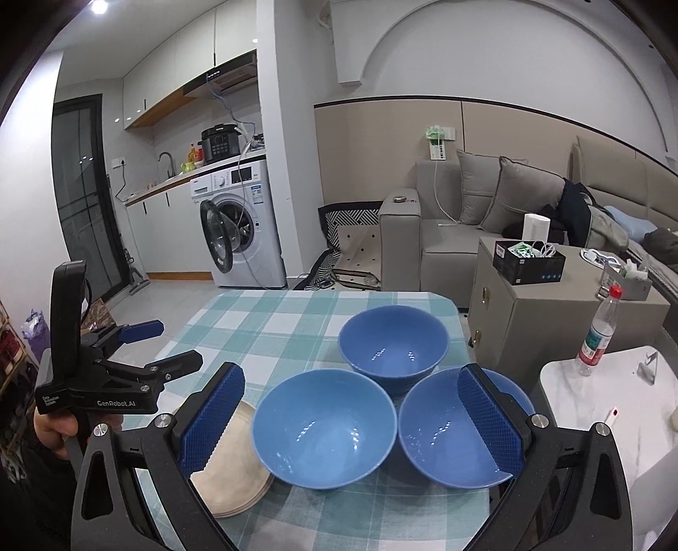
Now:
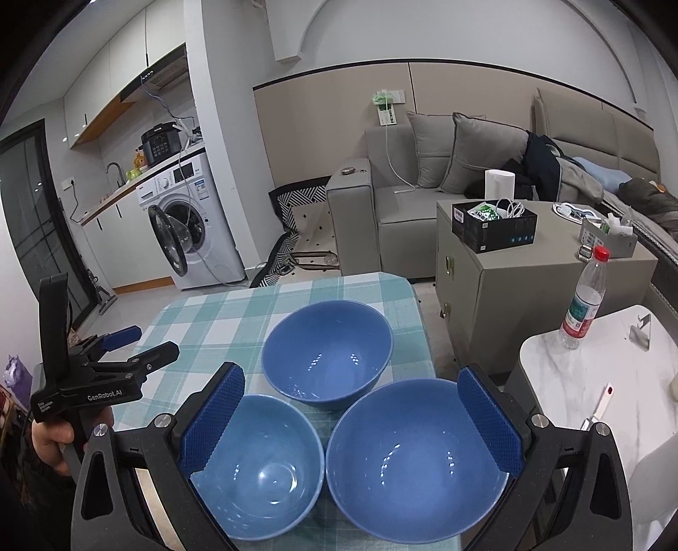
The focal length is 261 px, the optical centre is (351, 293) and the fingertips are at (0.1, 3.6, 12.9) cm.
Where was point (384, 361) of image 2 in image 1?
[436, 361]
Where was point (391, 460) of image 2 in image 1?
[437, 438]
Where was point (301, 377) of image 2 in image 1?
[364, 365]
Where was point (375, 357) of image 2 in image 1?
[427, 357]
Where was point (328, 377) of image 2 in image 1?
[386, 369]
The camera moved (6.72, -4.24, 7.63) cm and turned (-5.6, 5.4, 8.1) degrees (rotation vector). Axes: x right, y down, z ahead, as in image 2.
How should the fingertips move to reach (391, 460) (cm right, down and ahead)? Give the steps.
In image 1: (437, 438)
Lens distortion: too large to triangulate
Estimated depth: about 24.4 cm
Right of the camera: about 4.5 cm
Down from the camera: about 18.7 cm
Offset = (right, down, depth) - fingertips = (4.5, 18.7, 24.4) - (0.1, 3.6, 12.9) = (4.4, 15.1, 11.5) cm
Would the fingertips close on that exact spot? no
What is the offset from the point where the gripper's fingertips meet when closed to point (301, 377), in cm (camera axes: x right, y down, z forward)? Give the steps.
In image 1: (364, 365)
Lens distortion: too large to triangulate
Estimated depth: about 35.2 cm
Right of the camera: about -7.0 cm
Down from the camera: about 12.0 cm
Offset = (right, down, depth) - fingertips = (-7.0, 12.0, 35.2) - (0.1, 3.6, 12.9) = (-7.1, 8.4, 22.3) cm
Would the fingertips close on that exact spot? no
